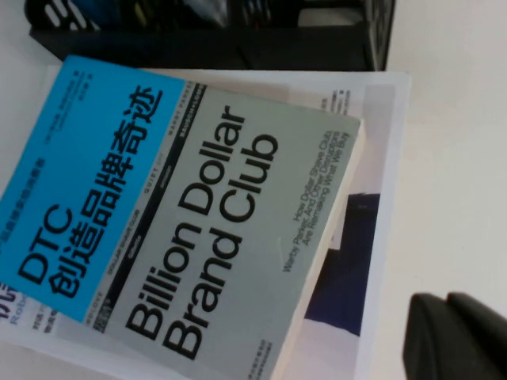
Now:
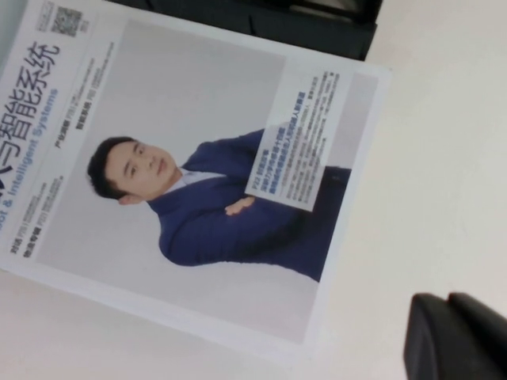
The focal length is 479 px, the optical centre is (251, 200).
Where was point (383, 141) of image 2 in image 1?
[424, 157]
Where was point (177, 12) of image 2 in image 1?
[170, 64]
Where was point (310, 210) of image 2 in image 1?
[338, 248]
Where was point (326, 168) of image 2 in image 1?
[350, 196]
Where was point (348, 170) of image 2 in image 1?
[376, 196]
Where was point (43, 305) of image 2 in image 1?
out of view
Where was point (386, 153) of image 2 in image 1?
[430, 170]
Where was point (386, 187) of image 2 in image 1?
[437, 210]
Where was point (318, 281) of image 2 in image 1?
[358, 335]
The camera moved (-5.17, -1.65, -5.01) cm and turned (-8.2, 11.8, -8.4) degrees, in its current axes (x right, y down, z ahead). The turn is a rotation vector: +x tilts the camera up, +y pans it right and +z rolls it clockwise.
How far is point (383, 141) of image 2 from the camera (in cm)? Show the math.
Match in image 1: (424, 157)
Lens distortion: small
Without the rotation = (424, 157) rotated by (8.2, -11.8, 8.4) degrees = (330, 109)
Shift in x = 330 − 383 = -53 px
Pixels from centre = 330 − 251 = 79 px
Depth = (focal length × move right − pixels from centre × move ahead) / shift = (479 × (-5.17) − 79 × (-5.01)) / (-53) = (-2476.43 − (-395.79)) / (-53) = -2080.64 / (-53) = 39.3 cm
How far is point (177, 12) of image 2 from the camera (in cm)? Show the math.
Match in image 1: (170, 64)
Lens distortion: small
Without the rotation = (170, 64) rotated by (8.2, -11.8, 8.4) degrees = (85, -44)
Shift in x = 85 − 177 = -92 px
Pixels from centre = 85 − 251 = -166 px
Depth = (focal length × move right − pixels from centre × move ahead) / shift = (479 × (-5.17) − (-166) × (-5.01)) / (-92) = (-2476.43 − 831.66) / (-92) = -3308.09 / (-92) = 36.0 cm
